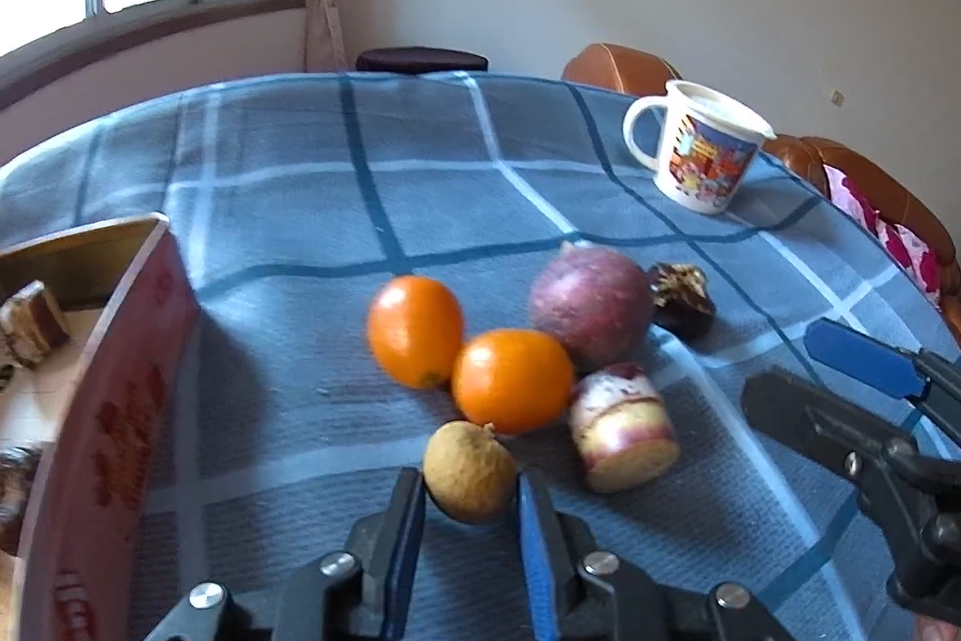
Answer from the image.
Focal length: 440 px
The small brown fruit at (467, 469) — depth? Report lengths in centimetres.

11.1 centimetres

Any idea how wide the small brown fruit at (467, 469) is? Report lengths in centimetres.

2.6 centimetres

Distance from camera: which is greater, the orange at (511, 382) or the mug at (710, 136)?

the mug

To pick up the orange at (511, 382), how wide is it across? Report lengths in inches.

1.5 inches

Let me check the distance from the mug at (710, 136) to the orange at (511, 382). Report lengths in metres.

0.286 metres

